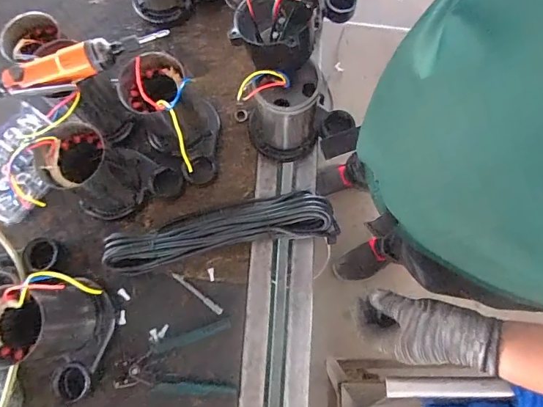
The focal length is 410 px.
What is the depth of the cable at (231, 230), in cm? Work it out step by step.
Opposite edges: (102, 250), (334, 214)
Physical size across the view: about 37.3 cm
Apparent size = sqrt((334 - 102)^2 + (250 - 214)^2) = 235 px
Distance from the camera = focal length * physical size / apparent size = 410 * 37.3 / 235 = 65.1 cm
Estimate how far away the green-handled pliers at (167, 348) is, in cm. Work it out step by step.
Opposite edges: (113, 385), (229, 318)
Physical size across the view: about 19.9 cm
Apparent size = sqrt((229 - 113)^2 + (385 - 318)^2) = 134 px
Distance from the camera = focal length * physical size / apparent size = 410 * 19.9 / 134 = 60.9 cm
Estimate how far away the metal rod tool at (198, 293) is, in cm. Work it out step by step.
Opposite edges: (171, 273), (222, 314)
Physical size across the view: about 10.3 cm
Apparent size = sqrt((222 - 171)^2 + (314 - 273)^2) = 65 px
Distance from the camera = focal length * physical size / apparent size = 410 * 10.3 / 65 = 65.0 cm
